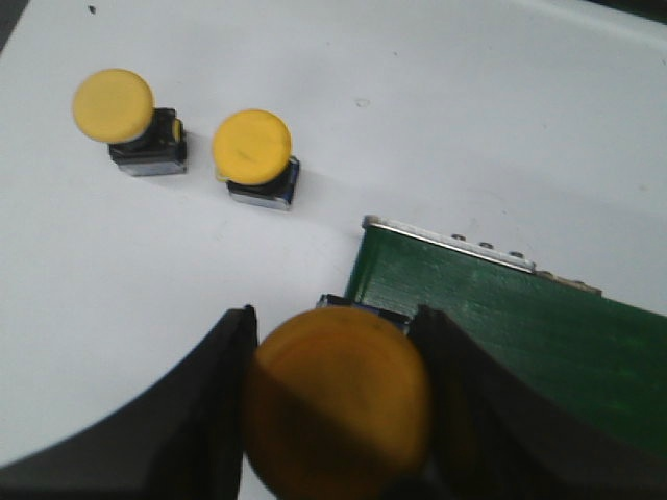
sensor-to-point at 88,168 distance: 13 inches
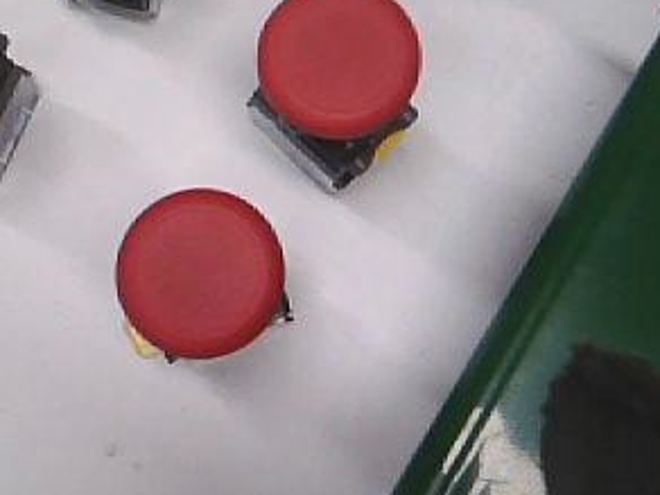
sensor-to-point at 369,141 distance: 11 inches
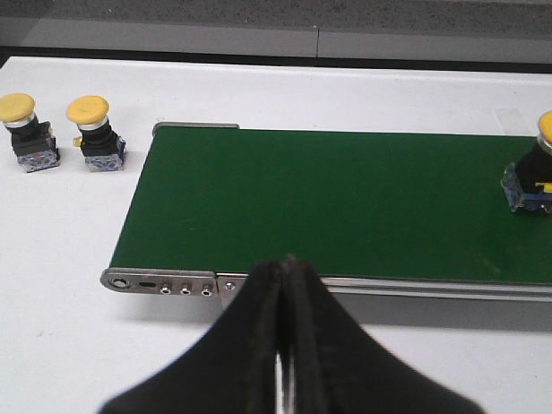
sensor-to-point at 404,20 distance: 20 inches
